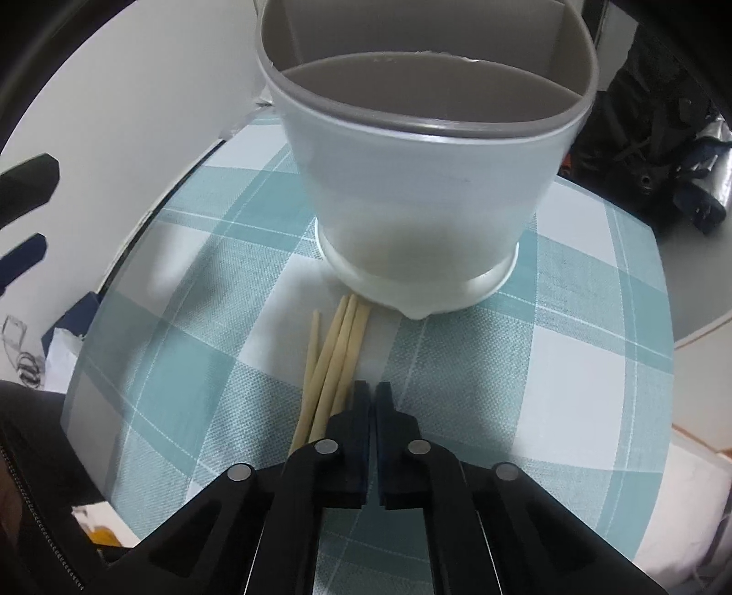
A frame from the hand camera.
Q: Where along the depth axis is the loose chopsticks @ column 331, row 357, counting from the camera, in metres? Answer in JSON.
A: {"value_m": 0.134}
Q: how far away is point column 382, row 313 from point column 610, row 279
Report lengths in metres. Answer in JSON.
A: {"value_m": 0.166}
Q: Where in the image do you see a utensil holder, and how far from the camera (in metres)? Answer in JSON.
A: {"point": [421, 192], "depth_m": 0.066}
